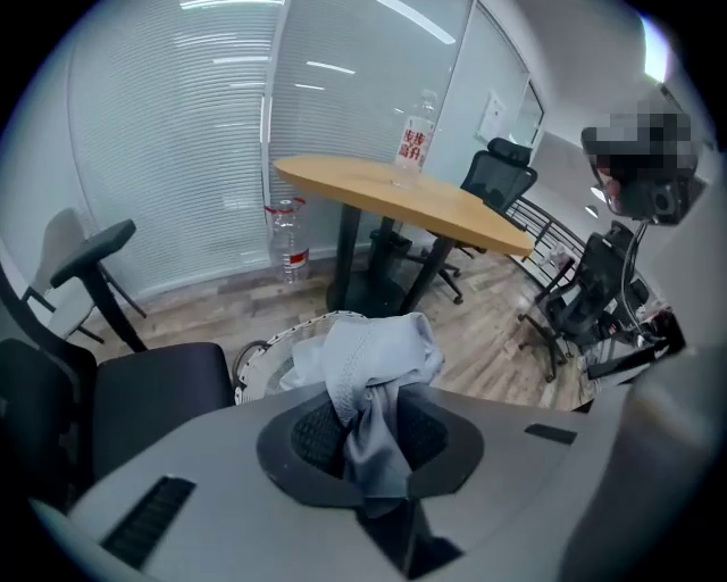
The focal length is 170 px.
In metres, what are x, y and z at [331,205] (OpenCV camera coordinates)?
(-0.222, -0.589, 1.064)

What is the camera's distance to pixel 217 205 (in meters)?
0.722

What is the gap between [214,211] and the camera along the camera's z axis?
2.403 feet

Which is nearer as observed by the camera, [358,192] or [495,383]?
[358,192]

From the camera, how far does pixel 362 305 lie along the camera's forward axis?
3.507 feet

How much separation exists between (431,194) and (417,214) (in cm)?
21.2

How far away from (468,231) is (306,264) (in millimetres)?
967

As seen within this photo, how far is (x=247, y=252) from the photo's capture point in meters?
1.010

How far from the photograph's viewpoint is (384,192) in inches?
11.23

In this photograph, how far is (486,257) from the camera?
2076 millimetres

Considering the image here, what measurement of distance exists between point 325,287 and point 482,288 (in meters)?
1.493

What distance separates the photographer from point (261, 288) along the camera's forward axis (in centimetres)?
101.9

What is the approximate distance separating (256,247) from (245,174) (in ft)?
1.528

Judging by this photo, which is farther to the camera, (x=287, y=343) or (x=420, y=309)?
(x=420, y=309)

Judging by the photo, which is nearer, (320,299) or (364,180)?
(364,180)

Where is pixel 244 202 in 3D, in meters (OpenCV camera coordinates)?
(-0.686, -0.518, 0.801)

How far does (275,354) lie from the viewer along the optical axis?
0.411 metres
